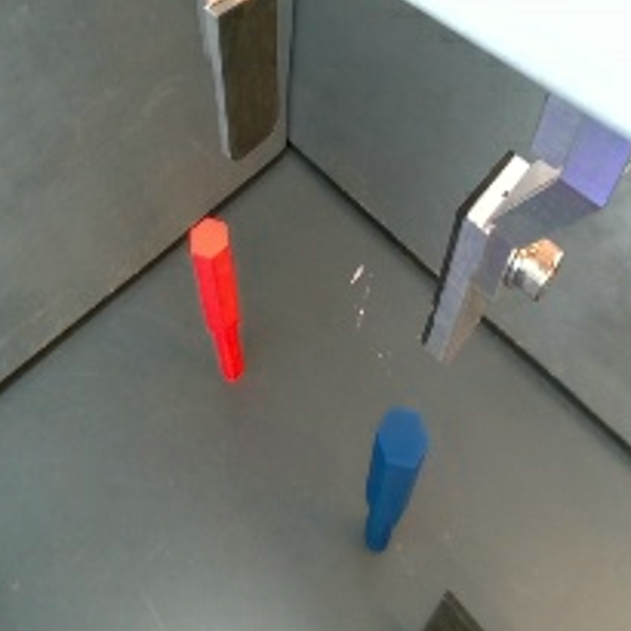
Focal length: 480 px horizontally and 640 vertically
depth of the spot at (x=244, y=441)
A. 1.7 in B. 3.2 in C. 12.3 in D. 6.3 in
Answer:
C. 12.3 in
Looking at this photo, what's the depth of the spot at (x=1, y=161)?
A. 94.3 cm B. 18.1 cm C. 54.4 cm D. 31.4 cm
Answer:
D. 31.4 cm
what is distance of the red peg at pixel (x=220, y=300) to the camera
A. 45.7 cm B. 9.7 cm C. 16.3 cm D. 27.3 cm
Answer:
D. 27.3 cm
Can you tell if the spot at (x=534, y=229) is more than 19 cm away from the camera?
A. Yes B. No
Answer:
B. No
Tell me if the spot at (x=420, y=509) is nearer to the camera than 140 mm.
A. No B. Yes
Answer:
A. No
